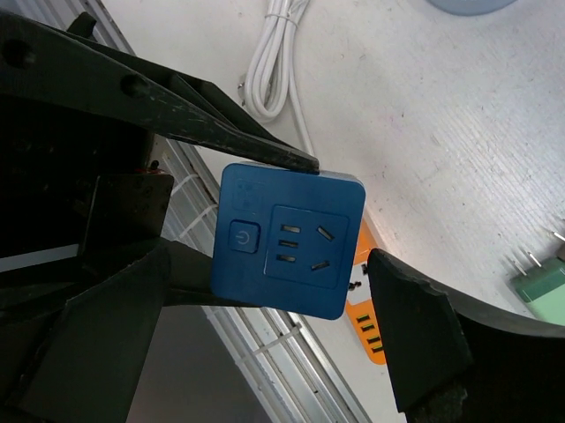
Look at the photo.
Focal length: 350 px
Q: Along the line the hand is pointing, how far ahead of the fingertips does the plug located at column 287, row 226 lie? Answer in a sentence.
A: Counting only the direction the gripper points, the plug located at column 287, row 226 is ahead of the jaw tips by 0.6 cm.
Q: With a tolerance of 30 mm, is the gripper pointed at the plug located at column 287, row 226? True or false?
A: true
